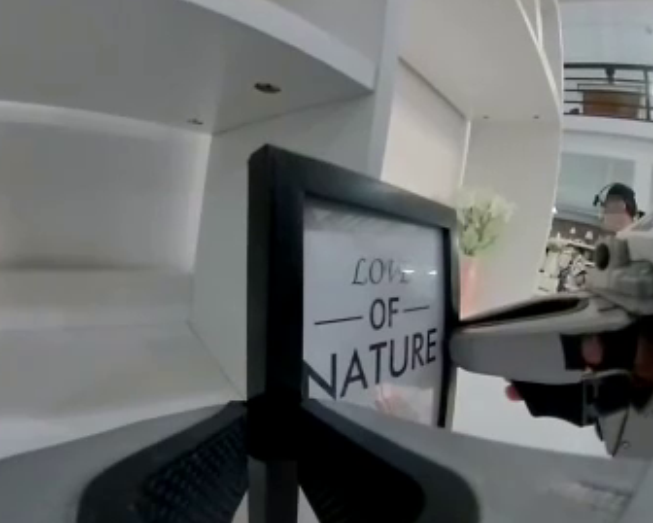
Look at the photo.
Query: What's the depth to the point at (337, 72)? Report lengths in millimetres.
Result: Roughly 126mm.
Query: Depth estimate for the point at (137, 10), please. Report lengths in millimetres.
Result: Roughly 73mm.
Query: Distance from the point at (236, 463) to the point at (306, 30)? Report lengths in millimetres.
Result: Roughly 178mm.
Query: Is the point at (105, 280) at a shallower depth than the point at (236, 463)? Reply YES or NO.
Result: NO.
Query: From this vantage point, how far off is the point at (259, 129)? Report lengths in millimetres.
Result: Roughly 225mm.
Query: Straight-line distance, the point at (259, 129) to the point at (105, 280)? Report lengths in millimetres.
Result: Roughly 229mm.
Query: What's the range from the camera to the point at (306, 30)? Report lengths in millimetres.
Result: Roughly 107mm.
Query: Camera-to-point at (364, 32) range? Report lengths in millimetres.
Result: Roughly 143mm.
